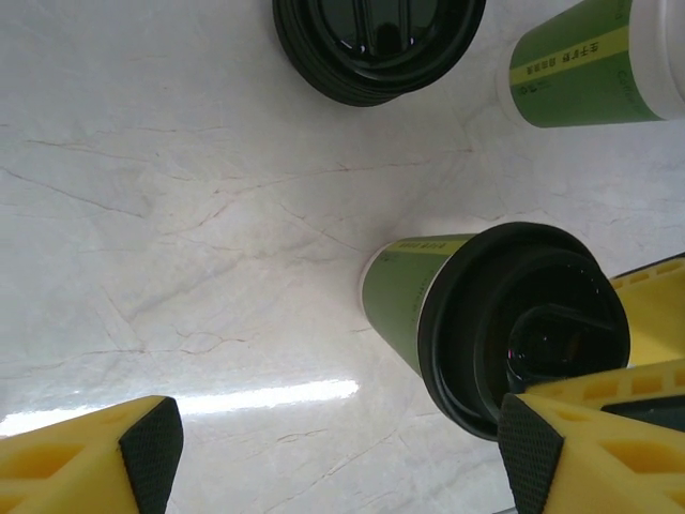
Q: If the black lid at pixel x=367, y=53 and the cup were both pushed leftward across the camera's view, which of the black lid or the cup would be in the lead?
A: the black lid
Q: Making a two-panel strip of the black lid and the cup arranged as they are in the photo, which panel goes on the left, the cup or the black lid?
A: the black lid
